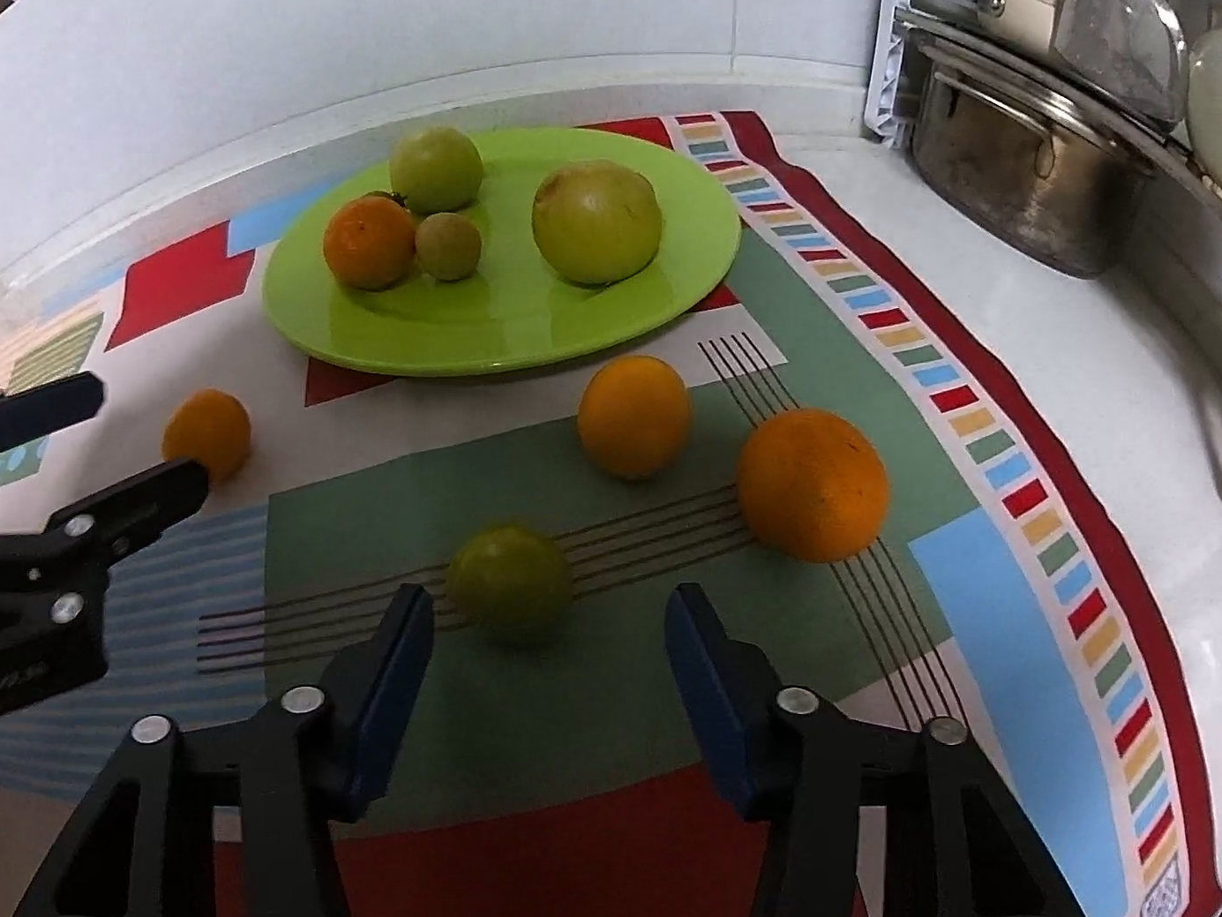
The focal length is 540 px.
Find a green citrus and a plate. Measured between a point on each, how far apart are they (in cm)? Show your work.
Green citrus: pixel (511, 581), depth: about 11.7 cm
Plate: pixel (506, 336), depth: about 18.1 cm
Gap in the image plane: about 6.7 cm
Depth gap = 18.1 - 11.7 = 6.4 cm
Total distance = sqrt(gap in the image plane^2 + depth gap^2) = sqrt(6.7^2 + 6.4^2) = 9.3 cm
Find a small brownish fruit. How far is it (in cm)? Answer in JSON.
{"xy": [446, 245], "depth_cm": 20.5}
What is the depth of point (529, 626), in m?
0.118
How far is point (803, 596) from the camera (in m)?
0.131
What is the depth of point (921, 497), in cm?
14.4
